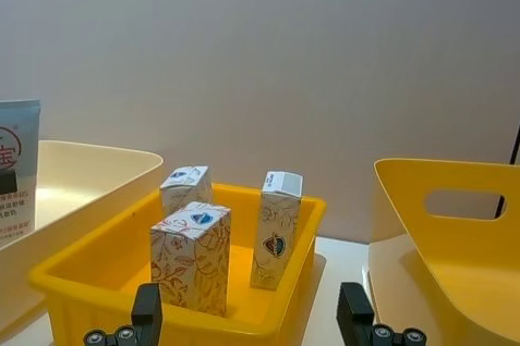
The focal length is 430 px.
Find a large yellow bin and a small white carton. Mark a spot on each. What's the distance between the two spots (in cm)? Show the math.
Large yellow bin: at (485, 284), depth: about 43.7 cm
Small white carton: at (281, 192), depth: about 37.1 cm
Gap across the image: about 23.8 cm
Depth gap = 43.7 - 37.1 = 6.6 cm
Straight-line distance = sqrt(gap across the image^2 + depth gap^2) = sqrt(23.8^2 + 6.6^2) = 24.7 cm
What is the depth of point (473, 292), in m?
0.43
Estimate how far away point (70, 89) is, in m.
0.59
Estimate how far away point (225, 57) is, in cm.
49.8
